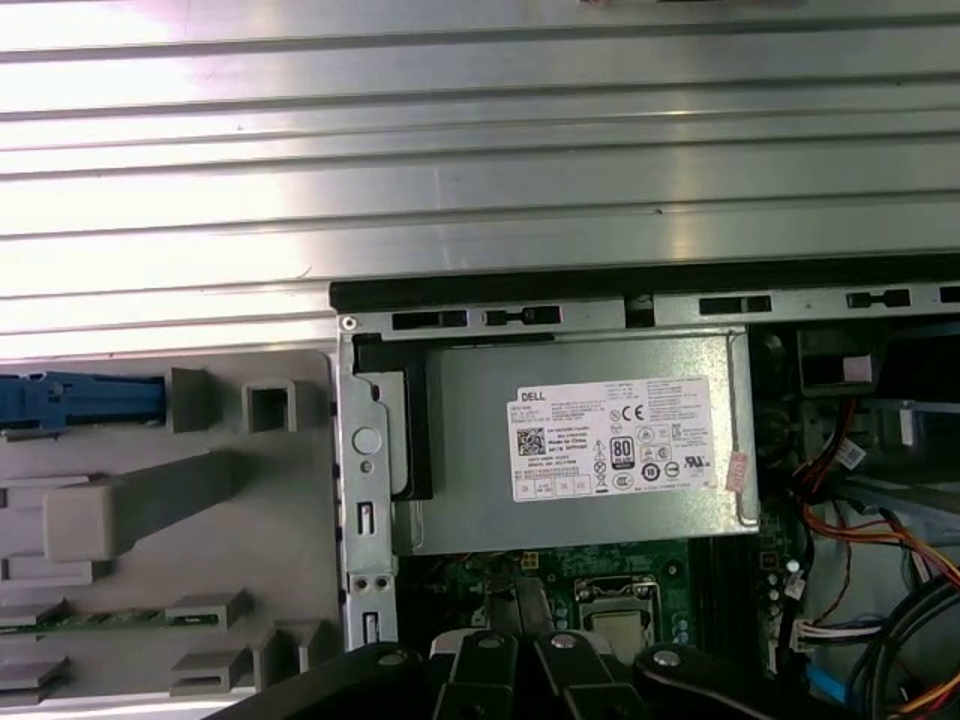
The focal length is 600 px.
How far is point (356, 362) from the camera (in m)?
0.209
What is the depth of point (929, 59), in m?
0.396
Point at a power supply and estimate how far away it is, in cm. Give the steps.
Position in the image: (585, 441)
Endpoints: (431, 444), (750, 424)
Span in the image = sqrt((750 - 431)^2 + (444 - 424)^2) = 320 px
Real span ≈ 12.0 cm
Distance = focal length * real span / span in the image = 600 * 12.0 / 320 = 22.5 cm
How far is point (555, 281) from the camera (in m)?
0.213
